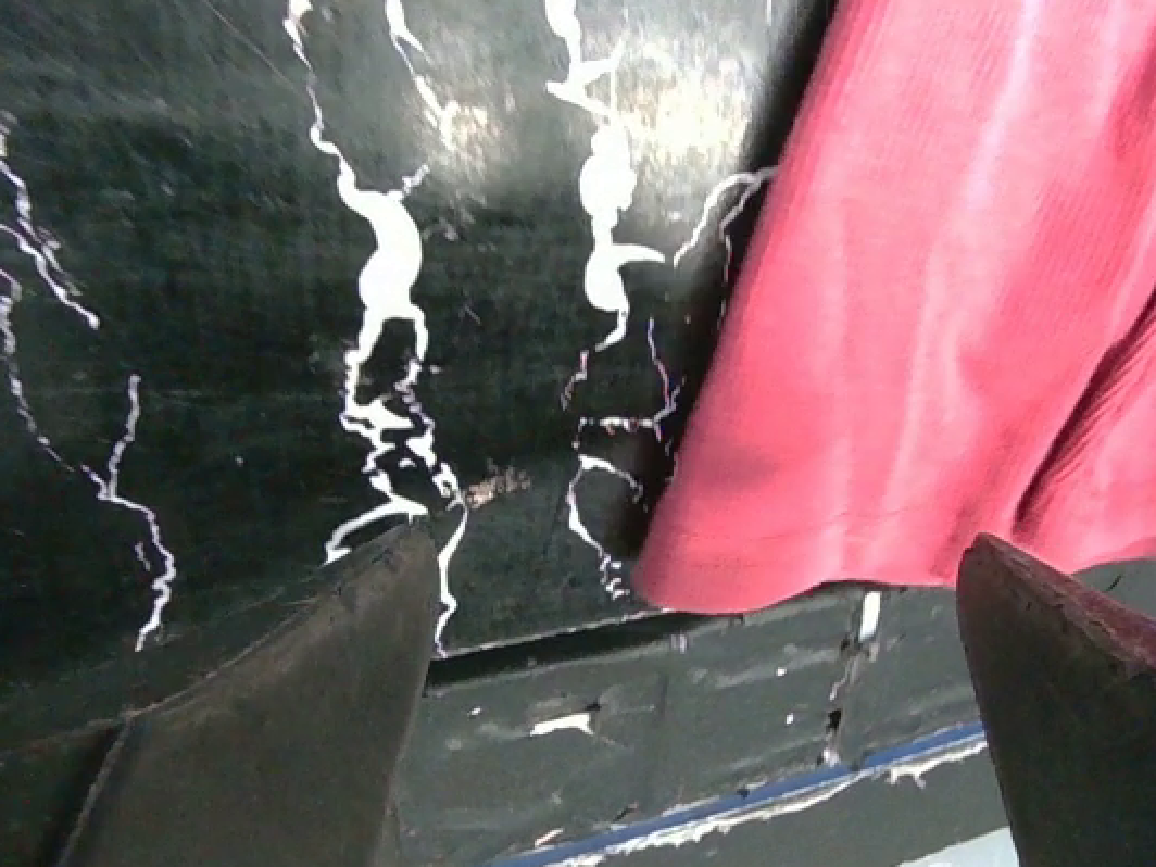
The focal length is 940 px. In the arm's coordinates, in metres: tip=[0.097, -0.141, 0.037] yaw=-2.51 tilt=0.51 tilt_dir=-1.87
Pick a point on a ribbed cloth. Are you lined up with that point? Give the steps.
Ribbed cloth: at (1150, 101)
Going straight down, the gripper lands at: (631, 454)
Error right in the image ≈ 0.097 m
Error up in the image ≈ 0.056 m
Image right, in the arm's axes = (cos(yaw), sin(yaw)) = (cos(-2.51), sin(-2.51)) = (-0.807, -0.590)
Image up, in the arm's axes = (-sin(yaw), cos(yaw)) = (0.590, -0.807)
Move = error right × image right + error up × image up = 0.097 × (-0.807, -0.590) + 0.056 × (0.590, -0.807) = (-0.045, -0.102) m
Target = tip + move = (0.097, -0.141) + (-0.045, -0.102) = (0.052, -0.243) m
Distance to move = √((-0.045)² + (-0.102)²) = 0.111 m
Lined up (within 0.02 m)? 0.111 ≥ 0.02, so no
